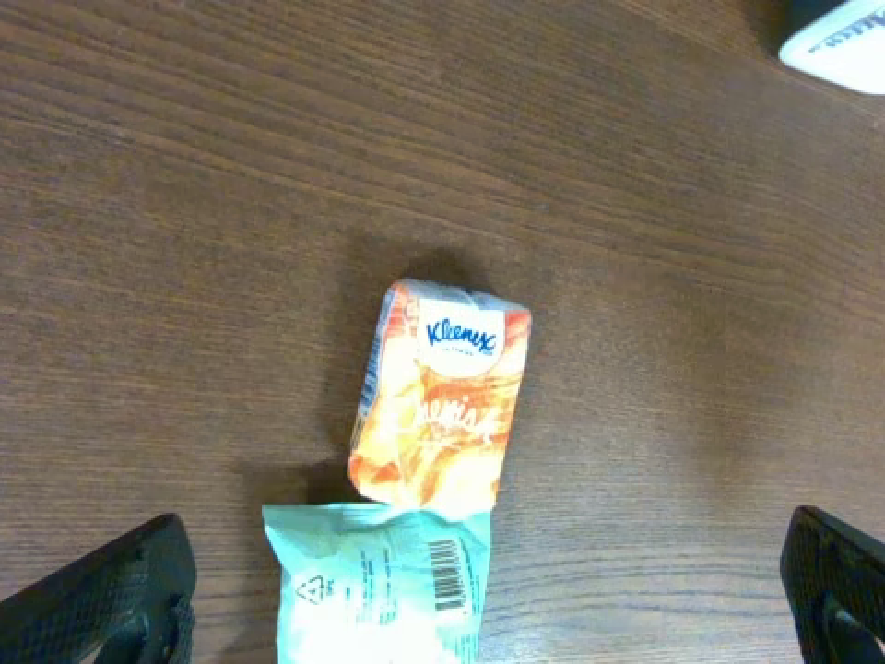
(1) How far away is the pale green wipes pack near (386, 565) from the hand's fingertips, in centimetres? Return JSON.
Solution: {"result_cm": 12}
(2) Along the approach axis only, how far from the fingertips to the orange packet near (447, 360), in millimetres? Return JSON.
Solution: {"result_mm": 112}
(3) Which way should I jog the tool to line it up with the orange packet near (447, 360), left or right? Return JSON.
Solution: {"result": "left"}
